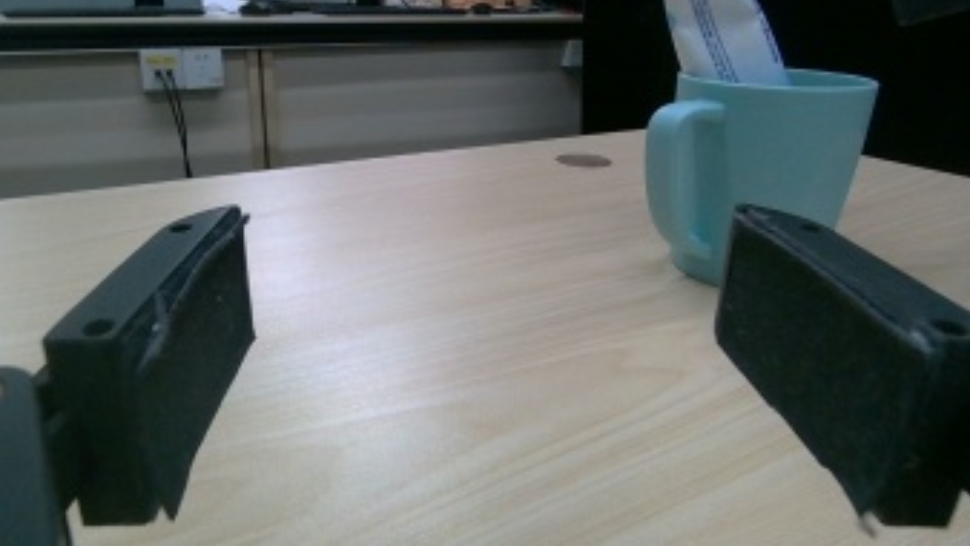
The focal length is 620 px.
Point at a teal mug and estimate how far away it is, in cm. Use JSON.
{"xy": [759, 145], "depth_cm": 27.5}
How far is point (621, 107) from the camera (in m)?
1.411
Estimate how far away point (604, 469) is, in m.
0.188
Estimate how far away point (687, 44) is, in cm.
30.4
